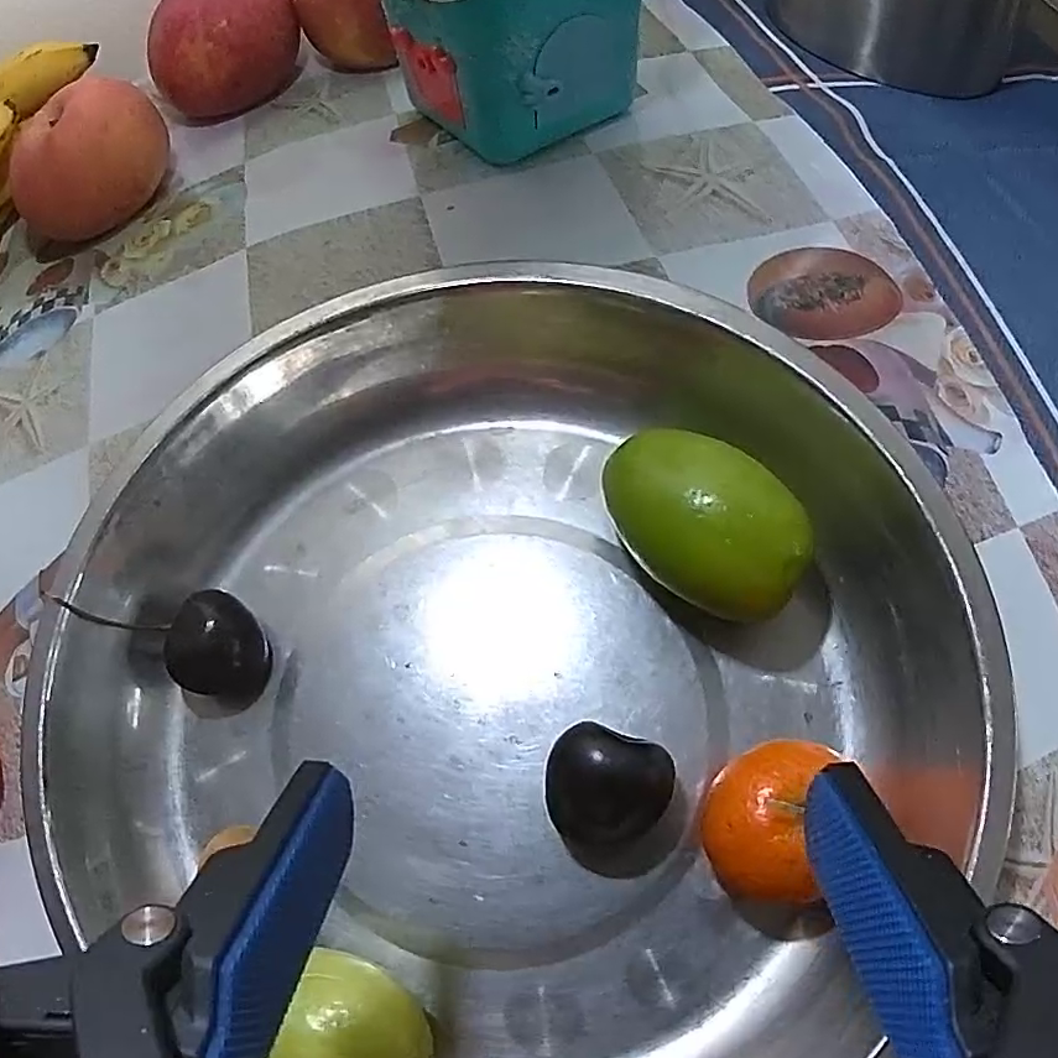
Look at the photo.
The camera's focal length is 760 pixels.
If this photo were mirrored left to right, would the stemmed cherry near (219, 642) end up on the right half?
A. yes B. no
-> A. yes
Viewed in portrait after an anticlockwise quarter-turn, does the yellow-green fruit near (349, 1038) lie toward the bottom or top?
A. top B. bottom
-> B. bottom
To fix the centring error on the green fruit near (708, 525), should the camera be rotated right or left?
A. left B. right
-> B. right
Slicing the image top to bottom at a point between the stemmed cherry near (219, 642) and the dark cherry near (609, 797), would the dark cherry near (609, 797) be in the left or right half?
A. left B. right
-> B. right
